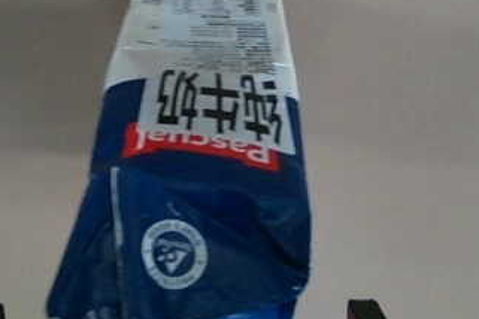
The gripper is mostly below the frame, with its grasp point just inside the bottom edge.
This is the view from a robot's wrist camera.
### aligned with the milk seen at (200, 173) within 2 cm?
no

